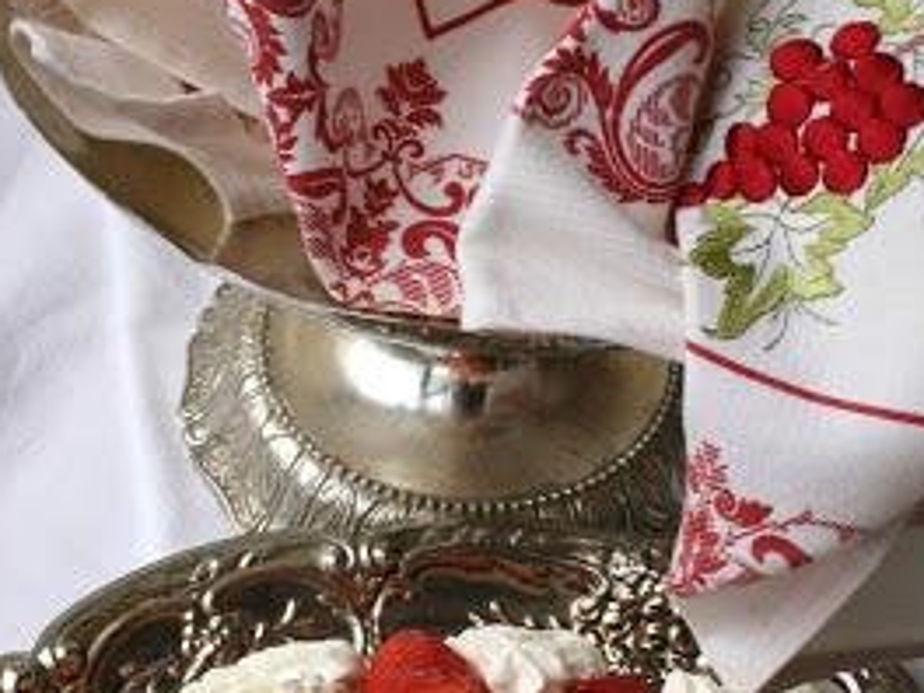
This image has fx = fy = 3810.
How long is the metal stand base @ column 425, row 428 at its longest point? Answer: roughly 13.5 cm
open gripper how much for the embroidered grape cluster @ column 820, row 120? Answer: roughly 3.6 cm
Tell me how long the embroidered grape cluster @ column 820, row 120 is, end to end. Answer: roughly 5.6 cm
Which object has the greater depth, the embroidered grape cluster @ column 820, row 120 or the metal stand base @ column 425, row 428? Answer: the metal stand base
